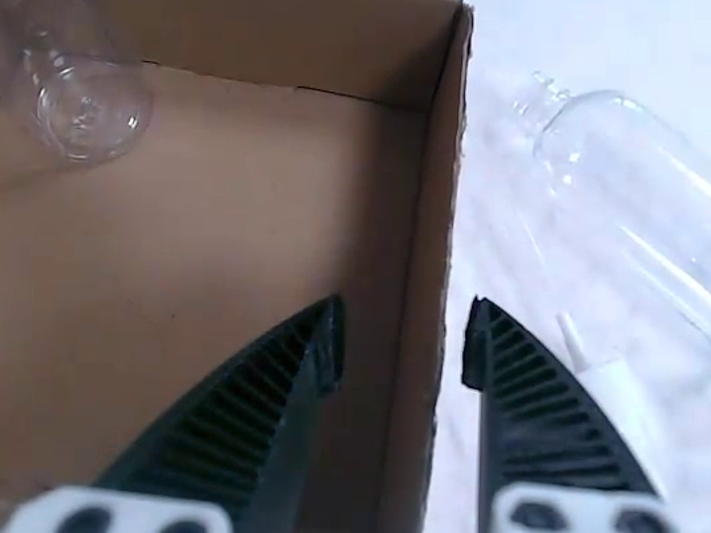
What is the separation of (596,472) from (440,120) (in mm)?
129

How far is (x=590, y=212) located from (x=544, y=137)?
0.03 m

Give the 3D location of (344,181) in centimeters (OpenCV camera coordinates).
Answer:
(-0.4, -3.0, 21.2)

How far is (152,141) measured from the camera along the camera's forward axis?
21.5 cm

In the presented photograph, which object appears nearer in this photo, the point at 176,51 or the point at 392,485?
the point at 392,485

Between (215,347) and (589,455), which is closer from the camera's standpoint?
(589,455)

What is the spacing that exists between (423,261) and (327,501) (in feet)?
0.24

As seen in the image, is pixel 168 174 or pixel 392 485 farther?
pixel 168 174

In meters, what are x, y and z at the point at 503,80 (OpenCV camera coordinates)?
(0.058, -0.074, 0.234)

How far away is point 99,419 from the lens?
178mm

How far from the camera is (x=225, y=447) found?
0.314ft

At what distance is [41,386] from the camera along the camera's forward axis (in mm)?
181

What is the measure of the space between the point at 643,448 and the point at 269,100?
0.17 m

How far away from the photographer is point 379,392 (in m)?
0.18

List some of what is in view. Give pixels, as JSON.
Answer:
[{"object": "cardboard box", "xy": [432, 204]}]

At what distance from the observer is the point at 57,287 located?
193 millimetres

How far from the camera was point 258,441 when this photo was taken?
0.10 metres

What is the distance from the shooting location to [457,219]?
208 mm
